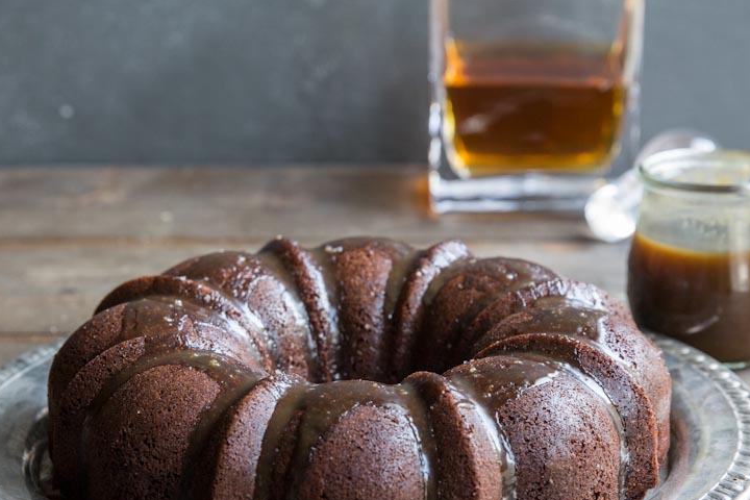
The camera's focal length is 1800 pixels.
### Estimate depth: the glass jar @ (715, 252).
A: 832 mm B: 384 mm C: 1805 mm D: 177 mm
A

